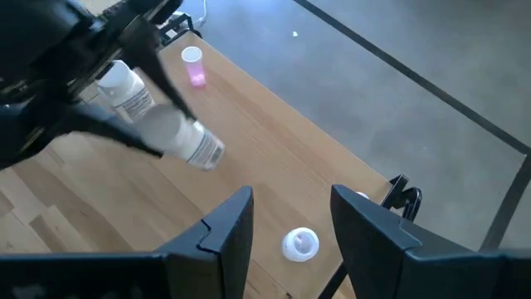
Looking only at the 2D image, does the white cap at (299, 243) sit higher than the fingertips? No
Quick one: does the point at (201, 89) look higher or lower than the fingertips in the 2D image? Higher
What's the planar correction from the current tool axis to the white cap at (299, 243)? Right 1.8 cm; down 12.1 cm
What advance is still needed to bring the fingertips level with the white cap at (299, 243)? Around 11.8 cm
